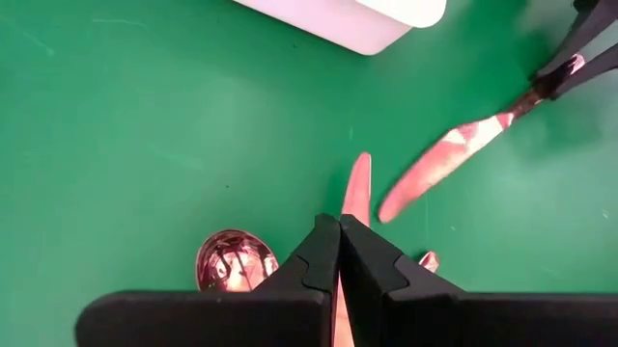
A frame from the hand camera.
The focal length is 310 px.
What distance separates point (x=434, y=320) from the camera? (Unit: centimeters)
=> 4.5 centimeters
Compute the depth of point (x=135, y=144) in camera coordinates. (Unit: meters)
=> 0.144 meters
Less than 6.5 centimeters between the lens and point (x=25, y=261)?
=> no
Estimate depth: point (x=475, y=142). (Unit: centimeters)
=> 20.6 centimeters
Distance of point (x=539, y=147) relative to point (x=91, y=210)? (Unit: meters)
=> 0.275 meters
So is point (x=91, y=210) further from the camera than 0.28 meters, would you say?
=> no
